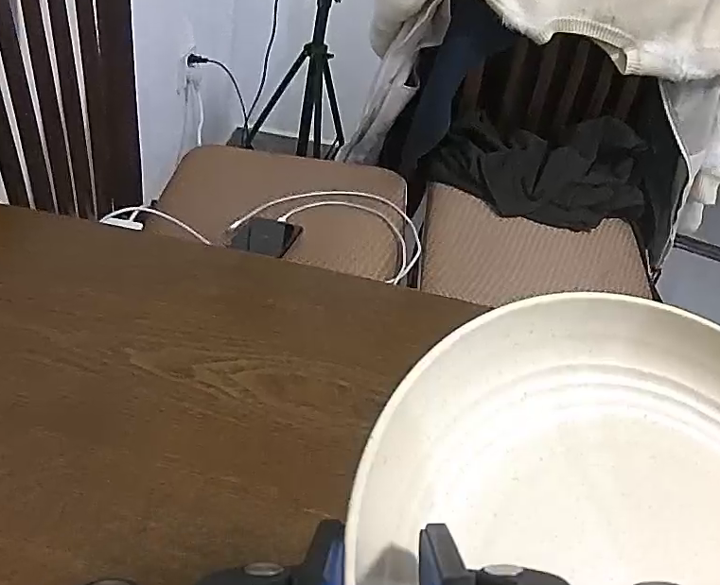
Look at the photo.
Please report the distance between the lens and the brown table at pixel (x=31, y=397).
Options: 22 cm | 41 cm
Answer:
41 cm
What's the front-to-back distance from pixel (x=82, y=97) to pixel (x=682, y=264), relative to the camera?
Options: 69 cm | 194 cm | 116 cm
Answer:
116 cm
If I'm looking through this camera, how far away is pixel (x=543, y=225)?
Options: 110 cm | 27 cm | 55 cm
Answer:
110 cm
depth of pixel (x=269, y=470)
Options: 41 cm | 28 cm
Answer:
41 cm
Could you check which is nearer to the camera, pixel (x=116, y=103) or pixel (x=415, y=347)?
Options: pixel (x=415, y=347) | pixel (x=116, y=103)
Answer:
pixel (x=415, y=347)
